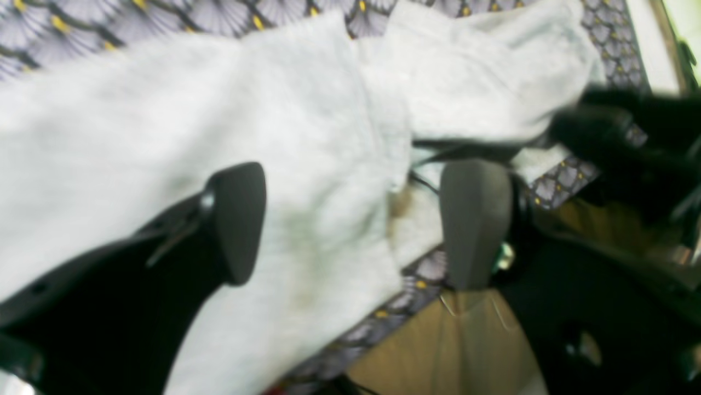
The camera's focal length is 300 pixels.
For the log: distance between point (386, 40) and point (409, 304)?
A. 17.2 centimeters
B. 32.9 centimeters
A

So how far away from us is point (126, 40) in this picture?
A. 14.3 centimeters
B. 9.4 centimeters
A

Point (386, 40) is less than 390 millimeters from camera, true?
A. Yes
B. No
A

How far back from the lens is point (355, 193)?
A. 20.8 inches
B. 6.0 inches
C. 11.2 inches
B

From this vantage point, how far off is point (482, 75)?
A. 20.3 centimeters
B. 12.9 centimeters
A

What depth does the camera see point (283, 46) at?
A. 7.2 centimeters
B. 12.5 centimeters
B

